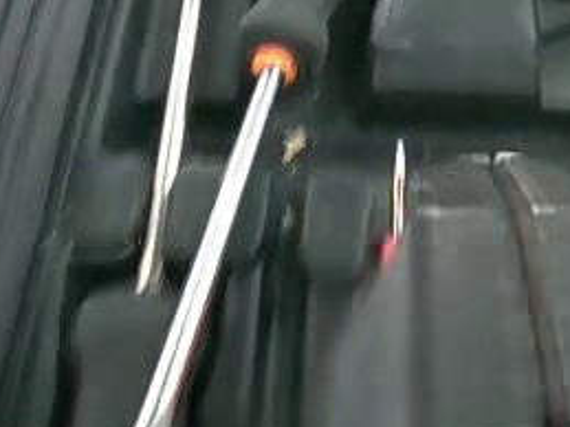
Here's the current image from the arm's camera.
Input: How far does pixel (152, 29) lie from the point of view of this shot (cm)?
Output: Pixel (152, 29) sits about 19.0 cm away.
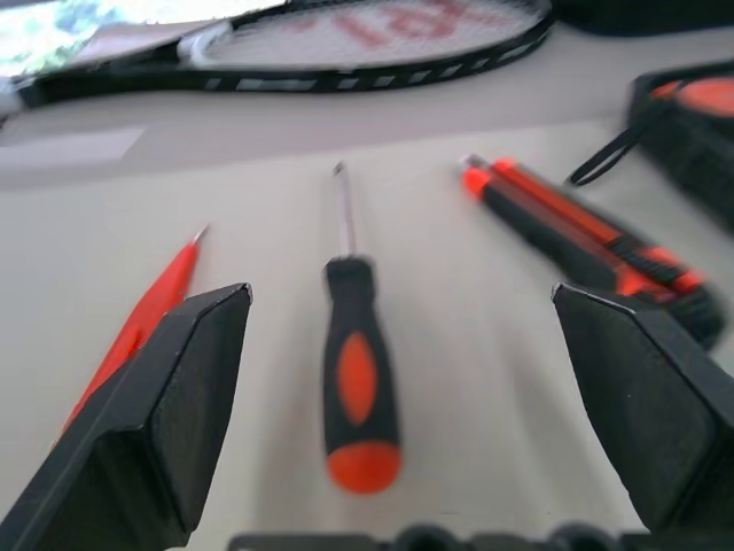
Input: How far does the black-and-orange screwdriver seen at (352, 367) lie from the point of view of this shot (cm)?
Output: The black-and-orange screwdriver seen at (352, 367) sits about 15.1 cm away.
